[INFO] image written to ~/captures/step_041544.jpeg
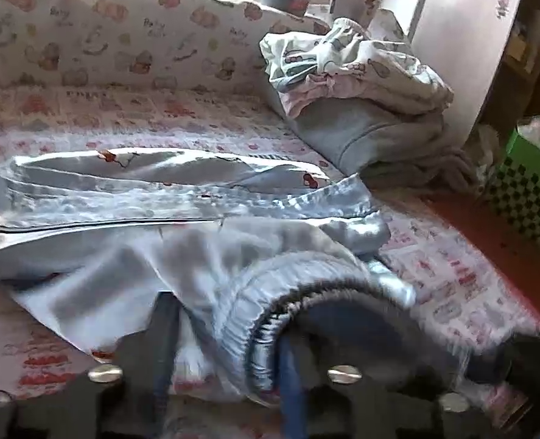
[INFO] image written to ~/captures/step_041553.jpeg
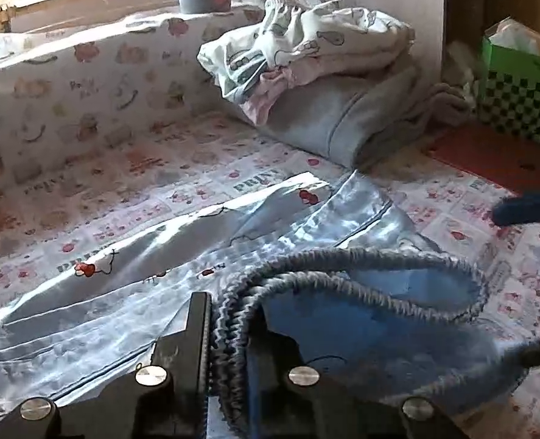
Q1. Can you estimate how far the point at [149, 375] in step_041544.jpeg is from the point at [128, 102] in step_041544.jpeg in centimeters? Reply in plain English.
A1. Approximately 41.5cm.

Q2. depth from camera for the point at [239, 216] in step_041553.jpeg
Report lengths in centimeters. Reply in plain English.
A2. Around 27.3cm.

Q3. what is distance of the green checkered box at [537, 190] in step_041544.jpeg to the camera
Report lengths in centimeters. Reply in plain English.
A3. Somewhere near 49.2cm.

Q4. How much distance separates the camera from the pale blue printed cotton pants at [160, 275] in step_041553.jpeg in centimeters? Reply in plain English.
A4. 22.9cm or so.

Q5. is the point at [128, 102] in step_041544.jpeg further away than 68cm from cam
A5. Nope

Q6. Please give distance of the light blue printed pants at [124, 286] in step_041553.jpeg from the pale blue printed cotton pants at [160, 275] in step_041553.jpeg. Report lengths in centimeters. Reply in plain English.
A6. Close to 2.4cm.

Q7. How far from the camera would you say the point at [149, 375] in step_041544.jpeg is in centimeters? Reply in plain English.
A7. Approximately 7.6cm.

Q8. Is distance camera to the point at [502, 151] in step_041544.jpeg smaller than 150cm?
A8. Yep

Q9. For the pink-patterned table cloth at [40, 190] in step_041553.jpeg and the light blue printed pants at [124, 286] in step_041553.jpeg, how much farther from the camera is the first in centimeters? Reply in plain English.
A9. About 14.4cm.

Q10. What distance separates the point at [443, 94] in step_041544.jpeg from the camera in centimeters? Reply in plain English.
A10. Roughly 48.4cm from the viewpoint.

